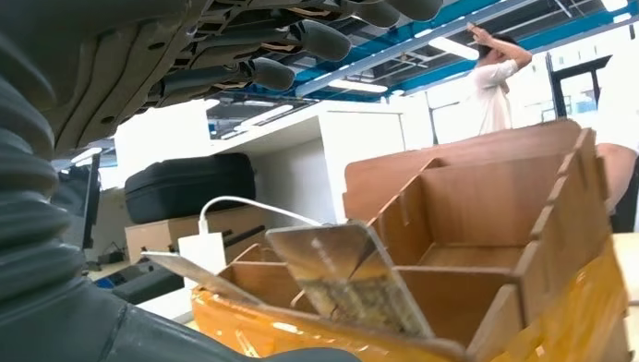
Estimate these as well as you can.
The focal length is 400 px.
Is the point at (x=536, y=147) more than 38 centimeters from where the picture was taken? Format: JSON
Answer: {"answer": false}
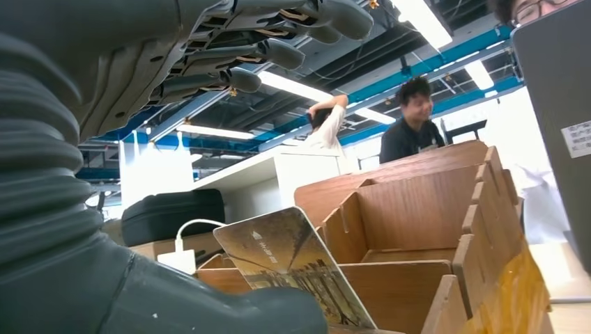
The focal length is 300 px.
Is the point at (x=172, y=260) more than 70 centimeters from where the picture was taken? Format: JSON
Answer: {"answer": false}
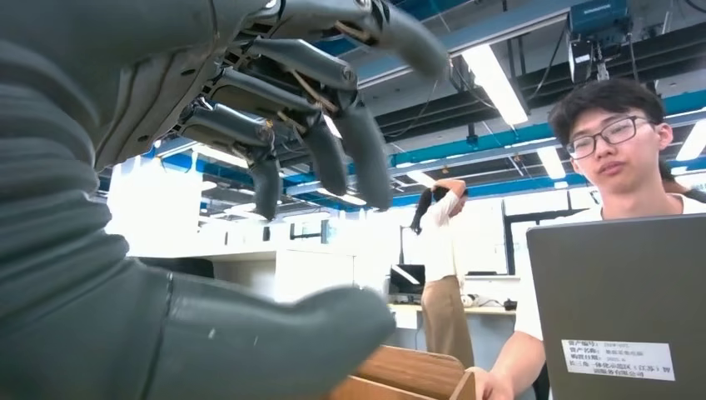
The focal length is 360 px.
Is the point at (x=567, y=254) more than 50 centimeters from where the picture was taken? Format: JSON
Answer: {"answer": false}
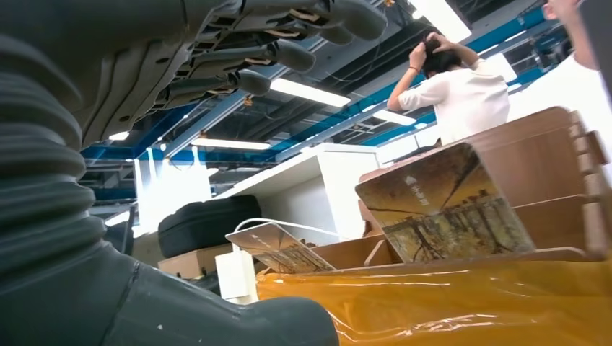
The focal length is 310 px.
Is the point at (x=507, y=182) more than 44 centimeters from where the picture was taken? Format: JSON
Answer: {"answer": false}
